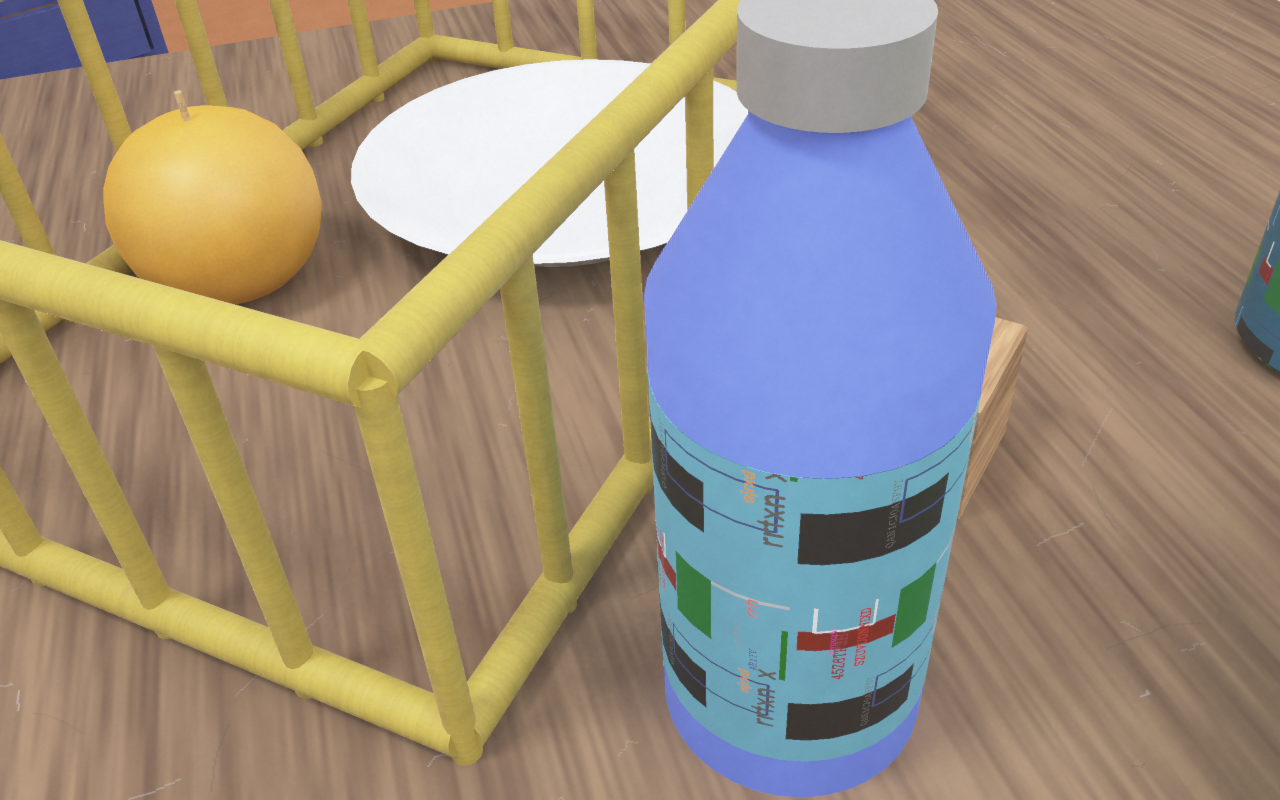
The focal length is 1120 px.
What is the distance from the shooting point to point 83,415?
0.25 metres

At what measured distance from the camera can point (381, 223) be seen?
16.20 inches

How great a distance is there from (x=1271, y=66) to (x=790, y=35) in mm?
474

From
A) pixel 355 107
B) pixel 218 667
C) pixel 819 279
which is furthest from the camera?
pixel 355 107

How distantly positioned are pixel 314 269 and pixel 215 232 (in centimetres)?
6.1

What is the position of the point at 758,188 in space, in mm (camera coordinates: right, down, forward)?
(19, -33, 177)

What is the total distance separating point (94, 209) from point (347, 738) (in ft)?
1.01

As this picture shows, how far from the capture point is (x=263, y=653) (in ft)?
0.91

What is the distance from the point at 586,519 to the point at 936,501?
125mm

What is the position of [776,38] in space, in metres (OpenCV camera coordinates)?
(0.020, -0.052, 0.162)

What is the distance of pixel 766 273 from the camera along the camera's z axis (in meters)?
0.18

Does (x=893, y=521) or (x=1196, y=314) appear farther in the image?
(x=1196, y=314)

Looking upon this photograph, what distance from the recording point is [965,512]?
0.32 meters

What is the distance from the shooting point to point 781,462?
7.44 inches

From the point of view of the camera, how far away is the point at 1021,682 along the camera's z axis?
0.905 ft

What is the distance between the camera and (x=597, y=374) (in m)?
0.38

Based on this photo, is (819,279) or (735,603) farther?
(735,603)
